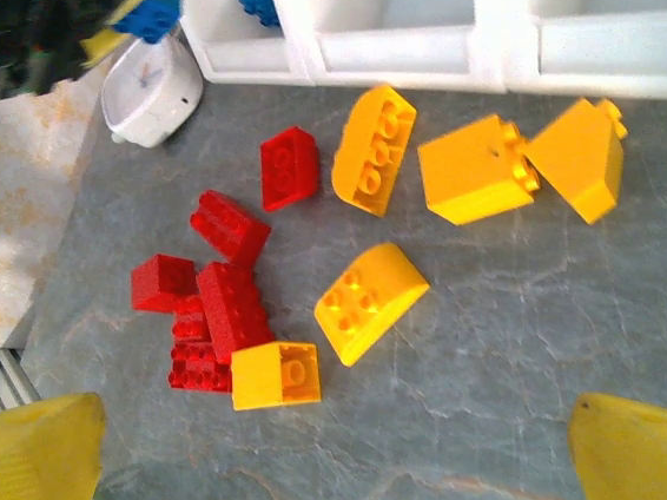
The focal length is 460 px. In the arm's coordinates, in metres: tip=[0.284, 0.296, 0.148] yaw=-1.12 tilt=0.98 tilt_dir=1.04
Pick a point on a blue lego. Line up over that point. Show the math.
Blue lego: at (154, 17)
Where the gripper would land: (538, 402)
Gap right in the picture: about -0.145 m
Gap up in the picture: about 0.203 m
Picture right, in the arm's axes = (cos(yaw), sin(yaw)) = (cos(-1.12), sin(-1.12)) = (0.436, -0.900)
Picture up, in the arm's axes = (-sin(yaw), cos(yaw)) = (0.900, 0.436)
Move = gap right * picture right + gap up * picture up = -0.145 * (0.436, -0.900) + 0.203 * (0.900, 0.436) = (0.119, 0.219) m
Goal = tip + move = (0.284, 0.296) + (0.119, 0.219) = (0.403, 0.515) m
Length of the move = sqrt(0.119^2 + 0.219^2) = 0.249 m
Lined up already (within 0.02 m)? 0.249 >= 0.02, so no
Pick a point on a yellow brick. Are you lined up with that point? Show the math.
Yellow brick: at (275, 373)
Where the gripper would land: (538, 402)
Gap right in the picture: about -0.122 m
Gap up in the picture: about 0.014 m
Picture right, in the arm's axes = (cos(yaw), sin(yaw)) = (cos(-1.12), sin(-1.12)) = (0.436, -0.900)
Picture up, in the arm's axes = (-sin(yaw), cos(yaw)) = (0.900, 0.436)
Move = gap right * picture right + gap up * picture up = -0.122 * (0.436, -0.900) + 0.014 * (0.900, 0.436) = (-0.041, 0.116) m
Goal = tip + move = (0.284, 0.296) + (-0.041, 0.116) = (0.243, 0.412) m
Length of the move = sqrt((-0.041)^2 + 0.116^2) = 0.123 m
Lined up (within 0.02 m)? 0.123 >= 0.02, so no
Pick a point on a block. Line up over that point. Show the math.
Block: at (382, 119)
Where the gripper would land: (538, 402)
Gap right in the picture: about -0.055 m
Gap up in the picture: about 0.142 m
Picture right, in the arm's axes = (cos(yaw), sin(yaw)) = (cos(-1.12), sin(-1.12)) = (0.436, -0.900)
Picture up, in the arm's axes = (-sin(yaw), cos(yaw)) = (0.900, 0.436)
Move = gap right * picture right + gap up * picture up = -0.055 * (0.436, -0.900) + 0.142 * (0.900, 0.436) = (0.104, 0.111) m
Goal = tip + move = (0.284, 0.296) + (0.104, 0.111) = (0.388, 0.407) m
Length of the move = sqrt(0.104^2 + 0.111^2) = 0.152 m
Lined up already (within 0.02 m)? 0.152 >= 0.02, so no
